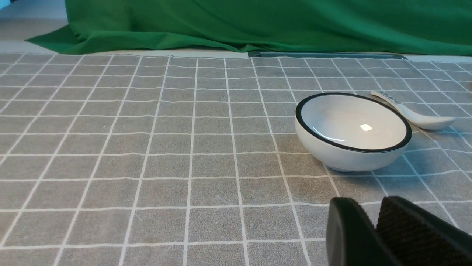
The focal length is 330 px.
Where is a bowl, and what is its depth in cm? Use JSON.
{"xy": [353, 131], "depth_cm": 36.7}
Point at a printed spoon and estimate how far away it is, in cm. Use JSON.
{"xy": [431, 123], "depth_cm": 41.6}
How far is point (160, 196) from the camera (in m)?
0.32
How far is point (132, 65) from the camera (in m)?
0.55
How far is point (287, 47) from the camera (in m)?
0.62
